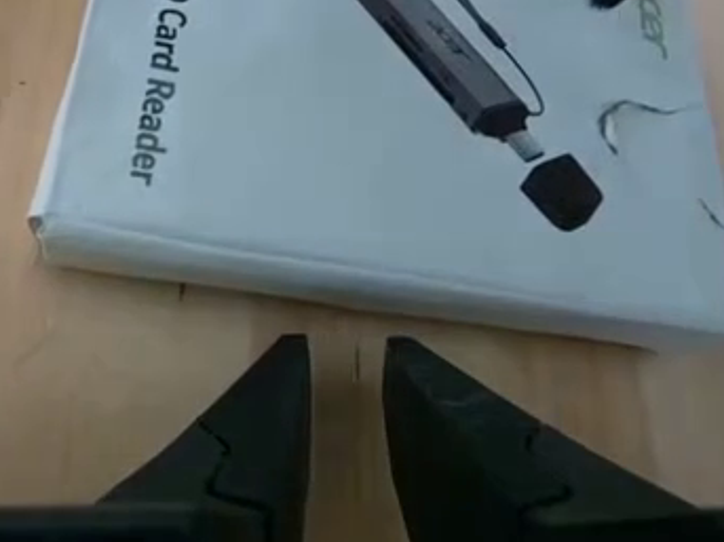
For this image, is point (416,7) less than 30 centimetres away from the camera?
yes
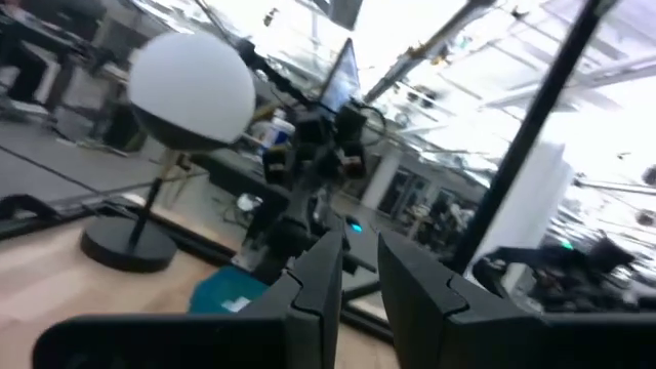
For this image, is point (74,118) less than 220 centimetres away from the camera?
no
